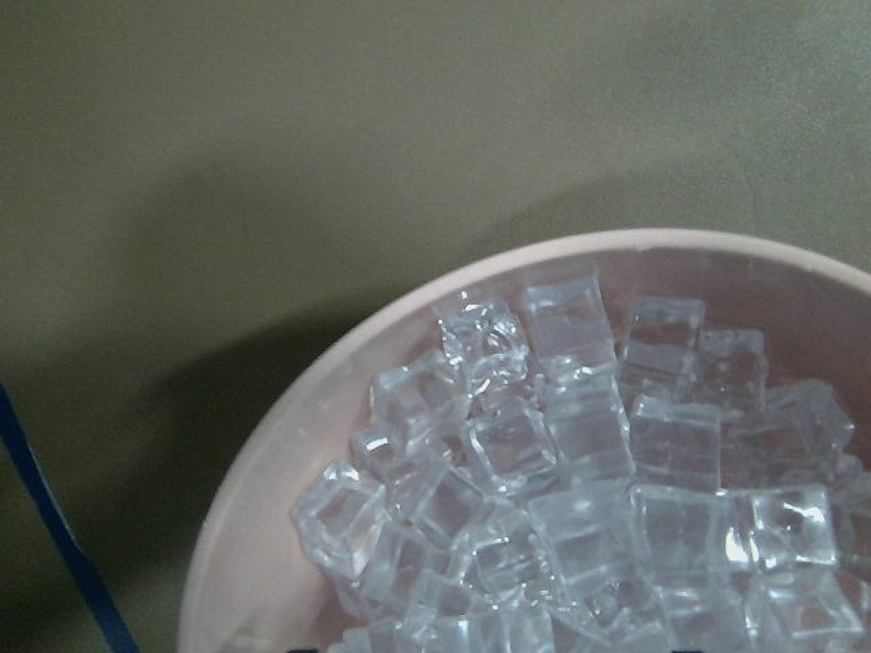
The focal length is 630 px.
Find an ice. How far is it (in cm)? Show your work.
Pixel: (672, 436)
Endpoints: (630, 443), (719, 443)
Size in pixels = 719 - 630 = 89 px
True size: about 2.4 cm
Distance from the camera = focal length * true size / size in pixels = 630 * 2.4 / 89 = 17.0 cm
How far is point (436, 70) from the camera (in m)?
0.212
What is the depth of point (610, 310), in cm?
17.7
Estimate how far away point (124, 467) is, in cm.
23.5
